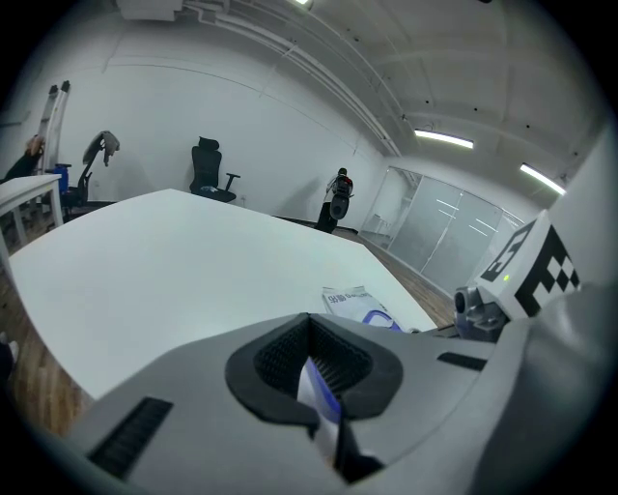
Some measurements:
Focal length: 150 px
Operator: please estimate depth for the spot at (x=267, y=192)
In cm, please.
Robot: 257.4 cm, roughly.
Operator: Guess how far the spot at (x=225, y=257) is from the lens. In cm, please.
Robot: I'd say 25.6 cm.
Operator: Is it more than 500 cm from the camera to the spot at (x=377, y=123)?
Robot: no
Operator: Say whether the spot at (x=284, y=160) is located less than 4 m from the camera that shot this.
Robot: yes
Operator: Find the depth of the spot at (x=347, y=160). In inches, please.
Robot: Close to 124.0 in.
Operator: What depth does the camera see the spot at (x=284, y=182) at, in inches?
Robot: Estimated at 103.9 in.
